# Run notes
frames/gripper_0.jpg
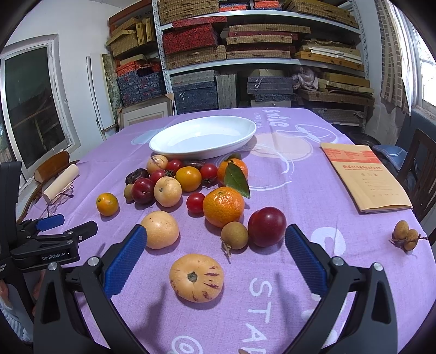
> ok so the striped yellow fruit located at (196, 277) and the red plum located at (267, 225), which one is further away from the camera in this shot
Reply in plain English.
The red plum lies farther out.
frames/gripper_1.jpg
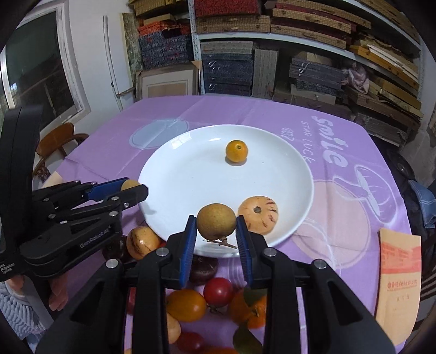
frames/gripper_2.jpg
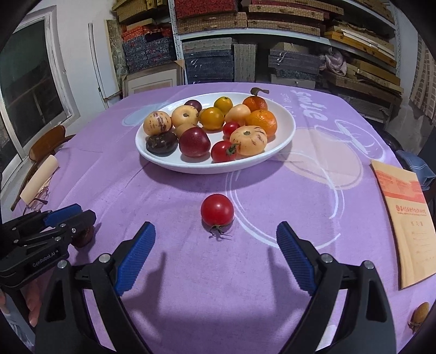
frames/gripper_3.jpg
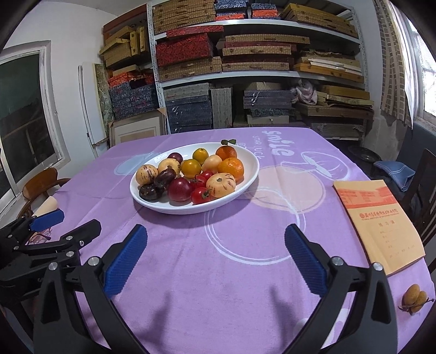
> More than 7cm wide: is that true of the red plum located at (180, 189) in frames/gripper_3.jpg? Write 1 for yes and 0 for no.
0
